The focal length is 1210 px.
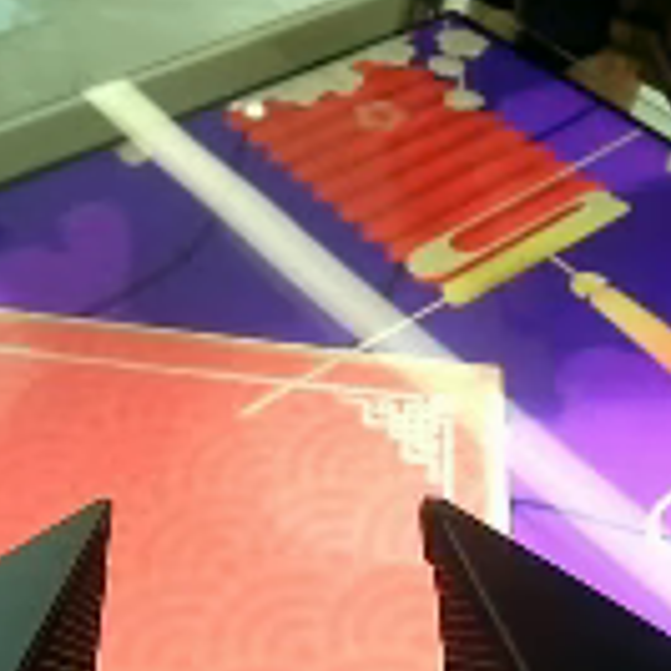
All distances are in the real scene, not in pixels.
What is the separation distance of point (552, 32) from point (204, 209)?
388 millimetres

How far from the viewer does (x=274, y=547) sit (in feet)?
2.385

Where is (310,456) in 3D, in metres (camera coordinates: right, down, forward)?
(-0.016, 0.078, 0.778)

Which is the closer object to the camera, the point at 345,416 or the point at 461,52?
the point at 345,416

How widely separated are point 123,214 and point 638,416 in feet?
1.325

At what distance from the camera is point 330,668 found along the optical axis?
2.214 ft

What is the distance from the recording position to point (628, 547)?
2.483 feet

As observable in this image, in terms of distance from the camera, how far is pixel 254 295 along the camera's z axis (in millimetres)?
877

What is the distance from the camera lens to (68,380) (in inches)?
31.49

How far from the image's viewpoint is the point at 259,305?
2.855 ft

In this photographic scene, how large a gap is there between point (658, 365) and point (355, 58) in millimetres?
416

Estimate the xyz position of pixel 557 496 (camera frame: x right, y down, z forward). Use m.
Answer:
(0.139, 0.102, 0.778)

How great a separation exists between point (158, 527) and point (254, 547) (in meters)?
0.059

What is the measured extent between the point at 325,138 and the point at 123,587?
1.520ft

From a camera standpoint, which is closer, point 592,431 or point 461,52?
point 592,431

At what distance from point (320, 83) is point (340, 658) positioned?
1.854 ft

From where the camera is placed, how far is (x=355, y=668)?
0.677 metres

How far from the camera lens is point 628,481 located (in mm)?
793

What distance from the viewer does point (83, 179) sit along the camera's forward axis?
947 millimetres

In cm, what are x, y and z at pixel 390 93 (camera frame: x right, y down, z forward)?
(4.9, -21.3, 107.3)

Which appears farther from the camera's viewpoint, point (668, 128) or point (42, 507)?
point (668, 128)
